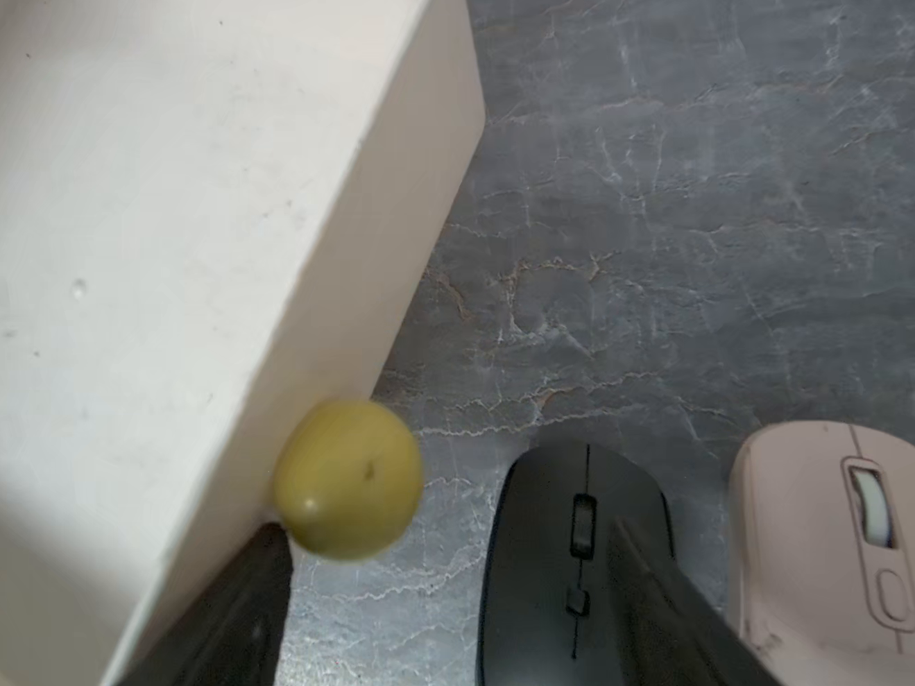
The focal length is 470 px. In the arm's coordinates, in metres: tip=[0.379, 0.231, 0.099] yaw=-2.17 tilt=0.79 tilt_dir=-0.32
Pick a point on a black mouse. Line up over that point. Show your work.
Black mouse: pixel (546, 657)
Where the gripper would land: (491, 510)
Offset right in the image ≈ 0.016 m
Offset up in the image ≈ -0.035 m
Image right, in the arm's axes = (cos(yaw), sin(yaw)) = (cos(-2.17), sin(-2.17)) = (-0.564, -0.826)
Image up, in the arm's axes = (-sin(yaw), cos(yaw)) = (0.826, -0.564)
Move = offset right * image right + offset up * image up = 0.016 * (-0.564, -0.826) + (-0.035) * (0.826, -0.564) = (-0.038, 0.007) m
Target = tip + move = (0.379, 0.231) + (-0.038, 0.007) = (0.341, 0.238) m
Length of the move = sqrt((-0.038)^2 + 0.007^2) = 0.039 m
Lined up to begin with (within 0.02 m)? 0.039 >= 0.02, so no
